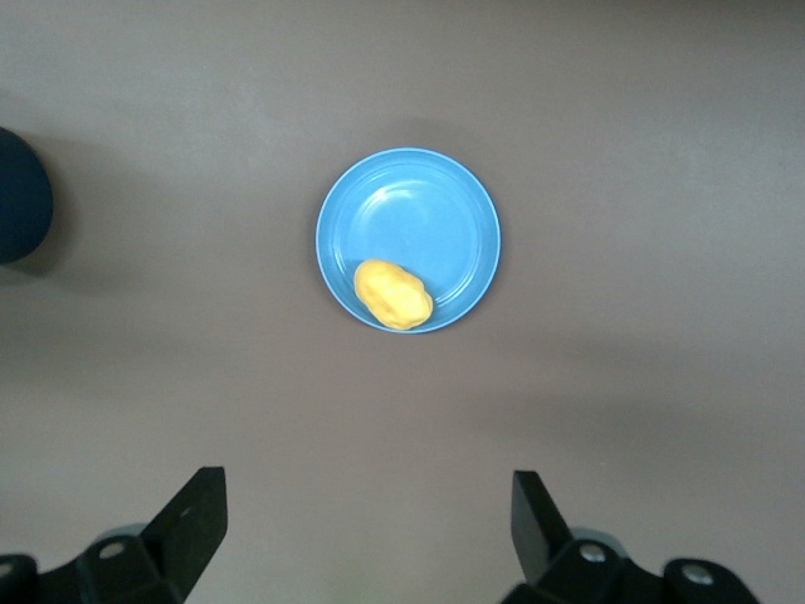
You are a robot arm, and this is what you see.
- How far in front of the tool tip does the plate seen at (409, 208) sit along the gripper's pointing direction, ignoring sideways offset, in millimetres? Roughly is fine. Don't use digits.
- three hundred eighty-seven millimetres
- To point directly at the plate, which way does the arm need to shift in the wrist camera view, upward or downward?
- up
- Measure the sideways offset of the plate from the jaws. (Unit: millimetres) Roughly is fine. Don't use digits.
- right: eighteen millimetres
